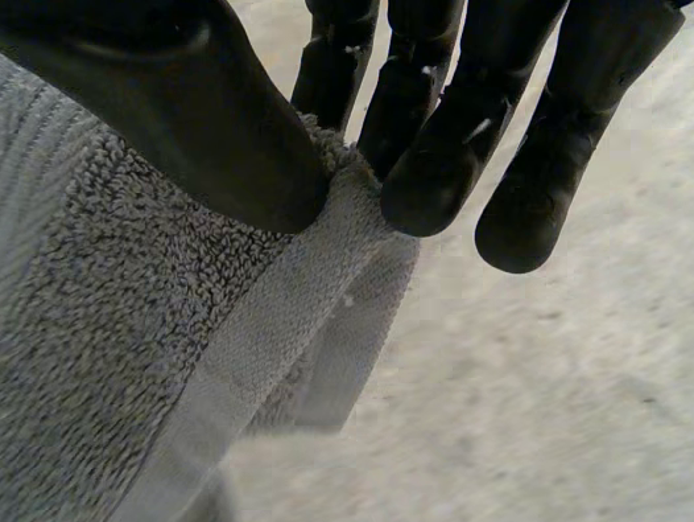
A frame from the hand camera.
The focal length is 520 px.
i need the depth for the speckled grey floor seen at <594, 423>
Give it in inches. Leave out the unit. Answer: 20.5
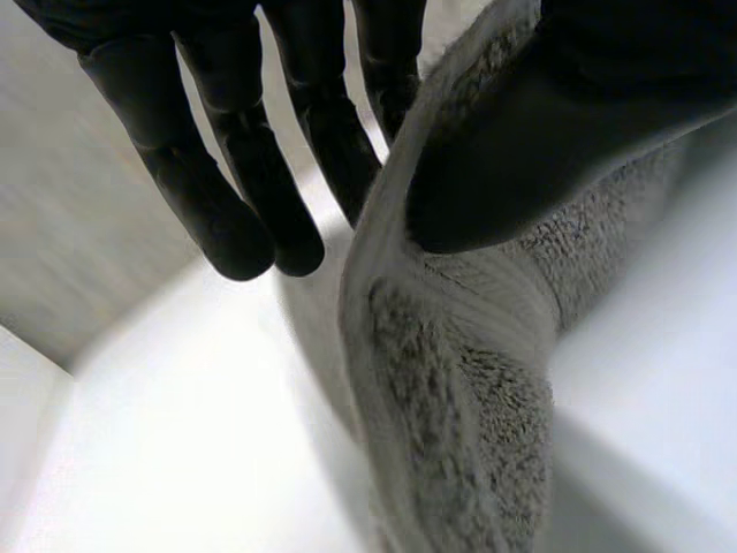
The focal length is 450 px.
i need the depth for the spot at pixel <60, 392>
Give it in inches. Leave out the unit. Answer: 21.8
